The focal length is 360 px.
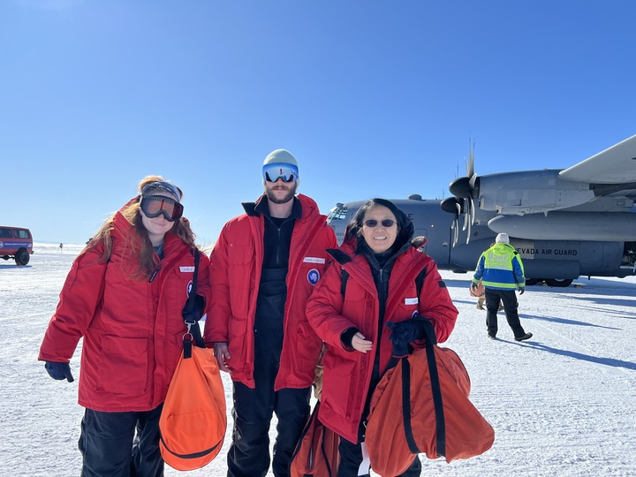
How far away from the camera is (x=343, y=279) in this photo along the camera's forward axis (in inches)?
81.2

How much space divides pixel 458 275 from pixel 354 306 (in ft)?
63.3

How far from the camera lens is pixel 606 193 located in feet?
30.3

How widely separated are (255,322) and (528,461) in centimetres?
204

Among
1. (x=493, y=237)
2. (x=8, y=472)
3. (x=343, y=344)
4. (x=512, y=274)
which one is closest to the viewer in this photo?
(x=343, y=344)

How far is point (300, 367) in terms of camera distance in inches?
85.0

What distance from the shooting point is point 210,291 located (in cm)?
227

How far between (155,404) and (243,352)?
519 millimetres

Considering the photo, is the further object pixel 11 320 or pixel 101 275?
pixel 11 320

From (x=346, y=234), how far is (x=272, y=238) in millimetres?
483

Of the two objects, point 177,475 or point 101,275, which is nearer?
point 101,275

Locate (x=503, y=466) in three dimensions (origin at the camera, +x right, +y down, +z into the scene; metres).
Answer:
(1.21, 1.49, 2.35)

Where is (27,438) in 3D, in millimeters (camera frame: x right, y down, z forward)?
(-2055, 1417, 2557)

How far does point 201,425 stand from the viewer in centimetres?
186

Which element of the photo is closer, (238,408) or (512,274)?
(238,408)

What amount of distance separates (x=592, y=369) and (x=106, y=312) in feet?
16.4

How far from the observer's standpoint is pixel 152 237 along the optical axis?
2.16 meters

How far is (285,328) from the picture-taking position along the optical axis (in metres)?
2.13

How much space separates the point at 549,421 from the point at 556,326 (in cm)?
423

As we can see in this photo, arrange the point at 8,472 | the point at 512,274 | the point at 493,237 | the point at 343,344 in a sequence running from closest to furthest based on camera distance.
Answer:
the point at 343,344 → the point at 8,472 → the point at 512,274 → the point at 493,237

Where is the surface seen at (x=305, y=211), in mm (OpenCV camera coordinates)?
(-84, -177, 2377)

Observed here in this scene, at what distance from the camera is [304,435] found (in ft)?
6.86

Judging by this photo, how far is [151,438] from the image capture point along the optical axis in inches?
81.4
